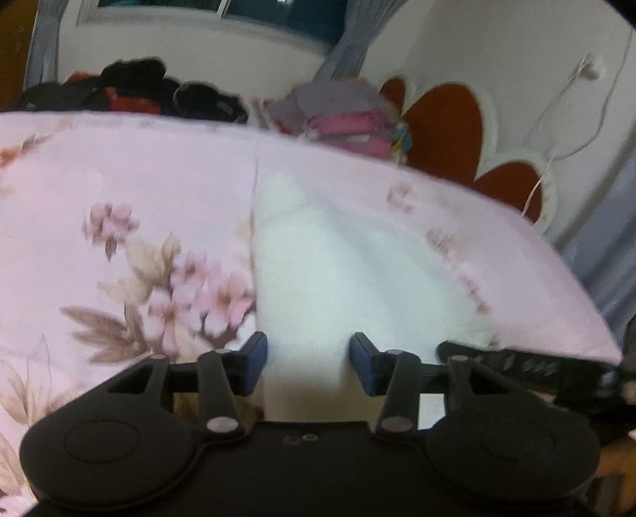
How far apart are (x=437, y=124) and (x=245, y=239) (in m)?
1.389

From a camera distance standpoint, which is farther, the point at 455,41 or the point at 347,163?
the point at 455,41

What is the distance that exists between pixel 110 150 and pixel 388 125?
1265 mm

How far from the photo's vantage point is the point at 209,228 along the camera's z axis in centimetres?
23.6

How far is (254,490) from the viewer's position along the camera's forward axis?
0.130 feet

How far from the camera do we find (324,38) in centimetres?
141.6

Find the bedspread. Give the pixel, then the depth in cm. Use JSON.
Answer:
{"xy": [119, 179], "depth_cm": 23.3}

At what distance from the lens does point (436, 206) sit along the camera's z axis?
1.602 ft

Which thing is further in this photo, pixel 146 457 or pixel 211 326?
pixel 211 326

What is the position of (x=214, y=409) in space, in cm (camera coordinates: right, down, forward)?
(-2.4, 3.7, 6.4)

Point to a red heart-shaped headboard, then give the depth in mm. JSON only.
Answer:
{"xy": [445, 119], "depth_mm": 1200}

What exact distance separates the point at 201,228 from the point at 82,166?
0.162m

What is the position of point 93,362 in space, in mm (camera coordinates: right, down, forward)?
(-121, 55, 122)

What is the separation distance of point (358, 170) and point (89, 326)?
16.90 inches

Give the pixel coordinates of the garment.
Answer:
(337, 259)

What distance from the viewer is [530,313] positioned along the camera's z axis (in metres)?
0.363

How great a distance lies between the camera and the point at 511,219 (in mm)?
676

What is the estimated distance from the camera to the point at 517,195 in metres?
0.875

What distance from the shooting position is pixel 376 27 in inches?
52.33

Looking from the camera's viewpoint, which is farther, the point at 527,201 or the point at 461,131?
the point at 461,131
